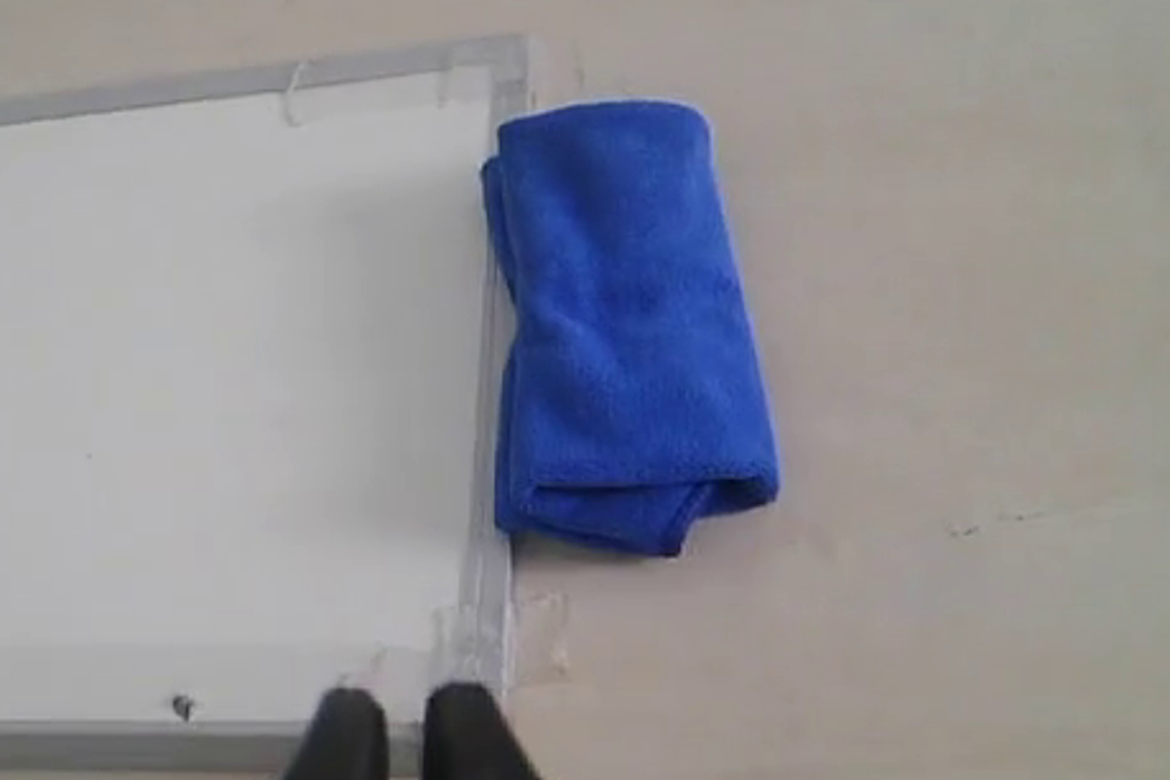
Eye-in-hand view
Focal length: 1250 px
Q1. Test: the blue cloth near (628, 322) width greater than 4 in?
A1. No.

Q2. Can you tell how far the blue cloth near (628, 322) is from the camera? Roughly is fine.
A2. Approx. 42 cm.

